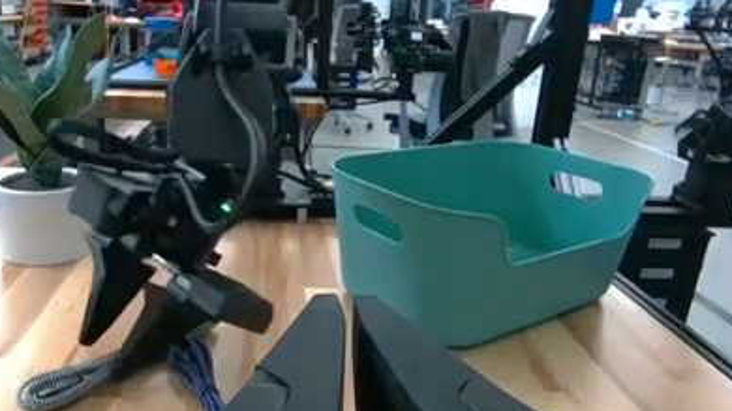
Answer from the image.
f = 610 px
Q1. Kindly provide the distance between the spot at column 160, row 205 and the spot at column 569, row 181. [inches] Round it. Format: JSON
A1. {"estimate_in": 17}

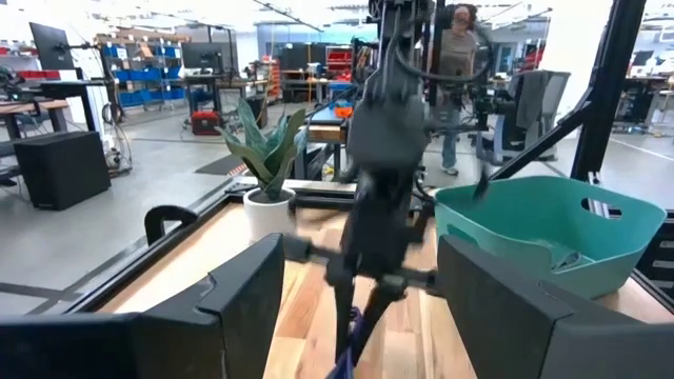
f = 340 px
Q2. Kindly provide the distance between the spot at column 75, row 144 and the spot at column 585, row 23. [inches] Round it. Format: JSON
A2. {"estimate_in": 199}

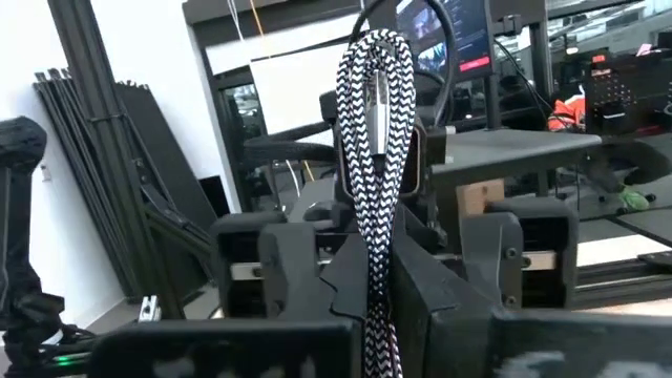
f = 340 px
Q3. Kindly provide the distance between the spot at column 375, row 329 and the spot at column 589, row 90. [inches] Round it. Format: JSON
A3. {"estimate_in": 86}

